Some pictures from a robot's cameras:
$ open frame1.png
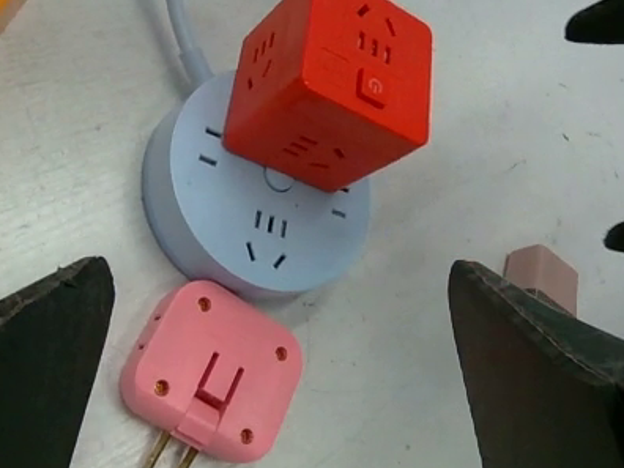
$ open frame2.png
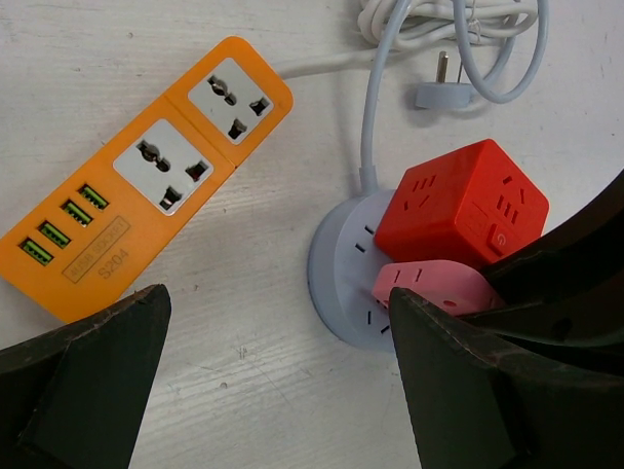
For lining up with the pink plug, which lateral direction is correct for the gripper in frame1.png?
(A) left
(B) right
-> A
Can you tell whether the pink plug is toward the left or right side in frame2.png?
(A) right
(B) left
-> A
